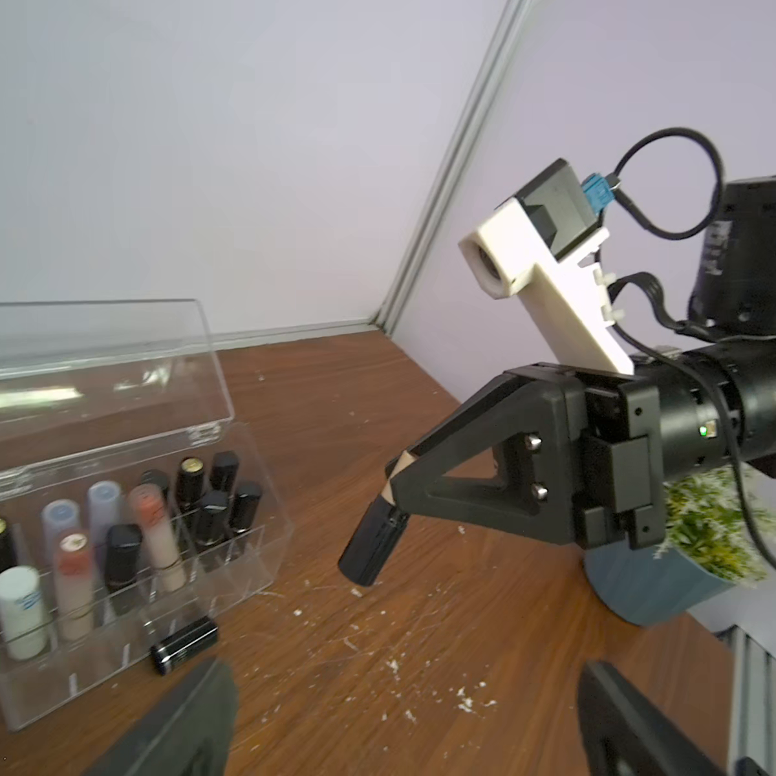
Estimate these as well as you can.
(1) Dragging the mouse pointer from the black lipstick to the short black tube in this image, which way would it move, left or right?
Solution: left
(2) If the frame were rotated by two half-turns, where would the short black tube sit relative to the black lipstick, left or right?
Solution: left
